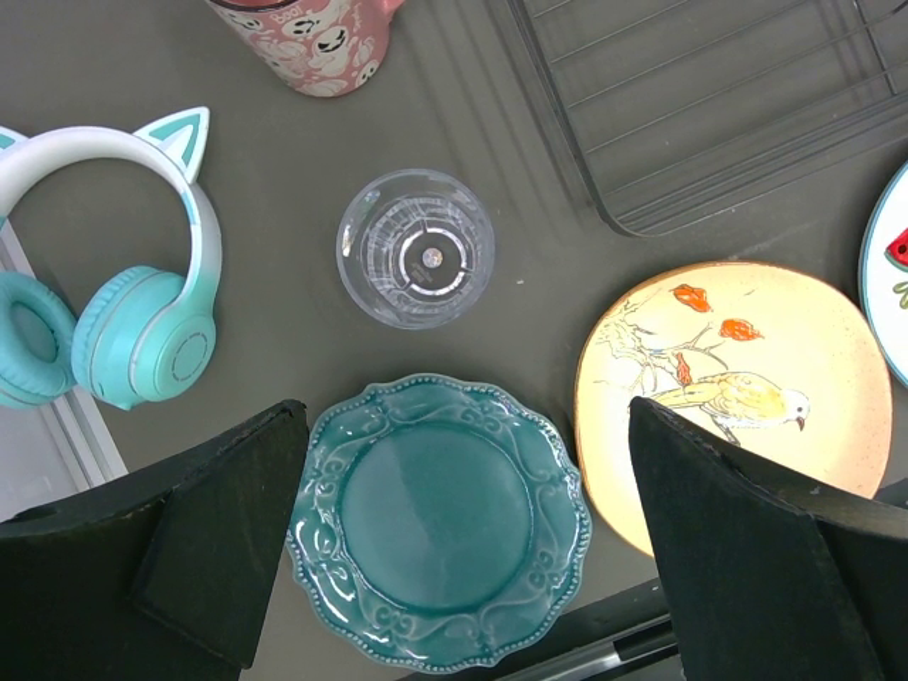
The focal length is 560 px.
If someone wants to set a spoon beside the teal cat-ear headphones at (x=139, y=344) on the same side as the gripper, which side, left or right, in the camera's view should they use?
Right.

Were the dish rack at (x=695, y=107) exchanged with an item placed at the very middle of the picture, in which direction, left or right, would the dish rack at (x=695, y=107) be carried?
Left.

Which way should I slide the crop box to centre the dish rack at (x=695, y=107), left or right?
Right.

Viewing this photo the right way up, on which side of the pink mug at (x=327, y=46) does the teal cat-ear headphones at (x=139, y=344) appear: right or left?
Left.

